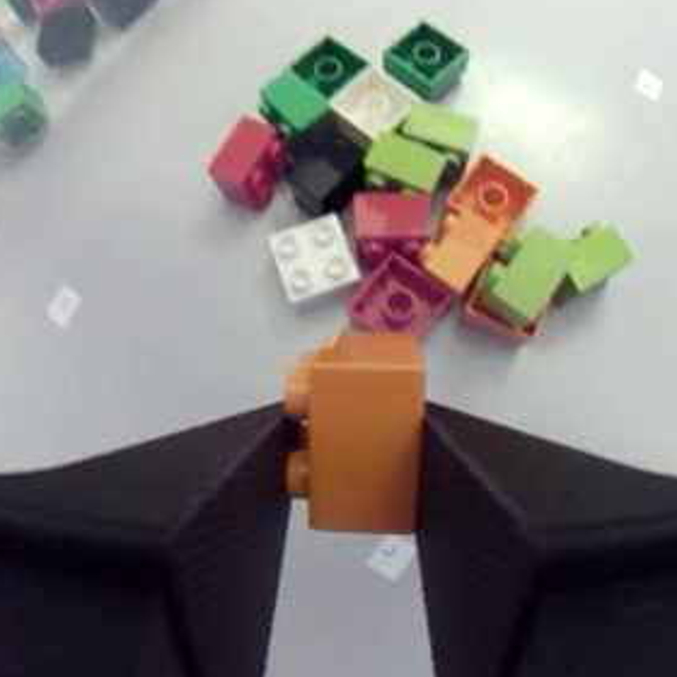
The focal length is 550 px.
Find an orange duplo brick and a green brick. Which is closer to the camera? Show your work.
Orange duplo brick: at (455, 257), depth ≈ 21.6 cm
Green brick: at (525, 274), depth ≈ 19.0 cm
Compare the depths: 19.0 < 21.6
Closer: green brick
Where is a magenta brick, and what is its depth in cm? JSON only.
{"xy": [402, 298], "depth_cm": 22.7}
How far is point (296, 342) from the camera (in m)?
0.24
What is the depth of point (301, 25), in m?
0.29
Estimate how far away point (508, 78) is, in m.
0.28
